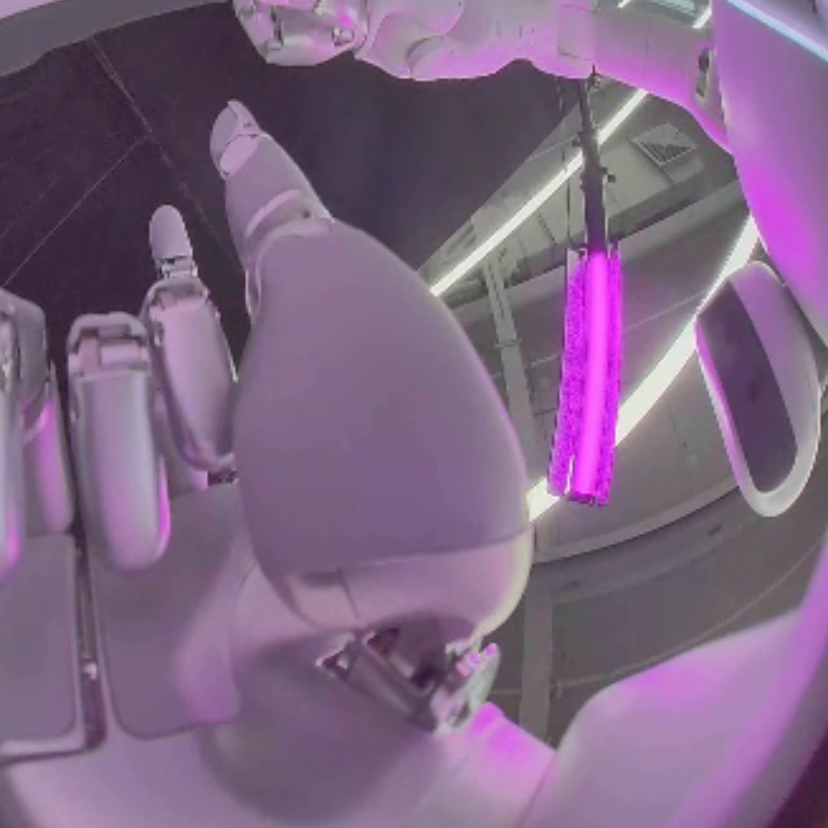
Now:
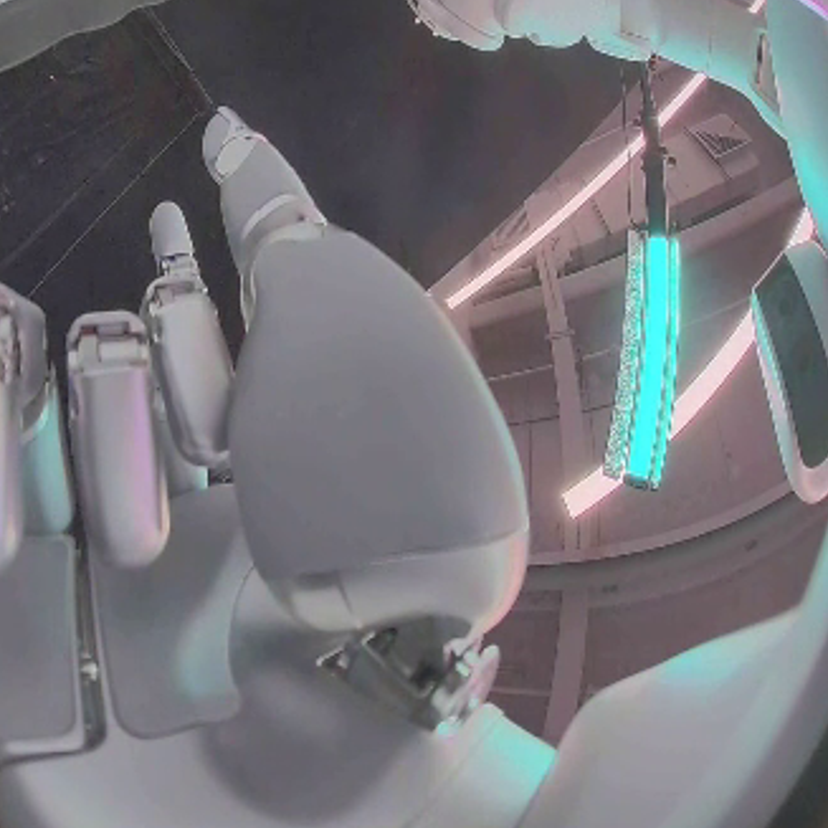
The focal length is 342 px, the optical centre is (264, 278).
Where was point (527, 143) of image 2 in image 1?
[469, 161]
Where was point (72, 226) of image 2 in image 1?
[6, 260]
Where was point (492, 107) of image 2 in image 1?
[433, 128]
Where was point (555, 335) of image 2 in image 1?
[504, 343]
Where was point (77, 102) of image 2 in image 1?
[11, 132]
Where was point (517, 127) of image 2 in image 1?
[459, 147]
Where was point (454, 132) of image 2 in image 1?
[395, 154]
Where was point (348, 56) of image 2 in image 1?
[287, 81]
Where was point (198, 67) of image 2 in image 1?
[137, 92]
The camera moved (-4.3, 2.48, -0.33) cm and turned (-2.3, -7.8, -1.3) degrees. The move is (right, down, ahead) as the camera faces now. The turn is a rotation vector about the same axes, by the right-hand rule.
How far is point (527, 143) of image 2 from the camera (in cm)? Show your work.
In image 1: (469, 161)
Lens distortion: too large to triangulate
Depth by eye ≈ 107.0 cm
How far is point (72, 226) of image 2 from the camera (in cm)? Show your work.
In image 1: (6, 260)
Lens distortion: too large to triangulate
Depth by eye ≈ 72.1 cm
